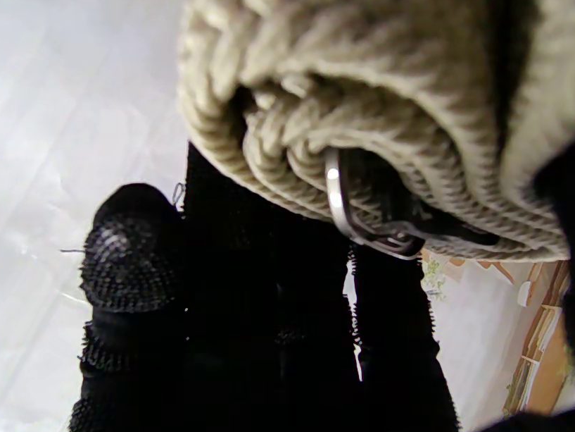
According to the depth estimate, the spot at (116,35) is 35.3 cm from the camera.
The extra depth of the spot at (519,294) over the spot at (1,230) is 33.6 cm.
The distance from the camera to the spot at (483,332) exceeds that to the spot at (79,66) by 29.4 cm.
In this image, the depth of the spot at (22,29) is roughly 32.9 cm.
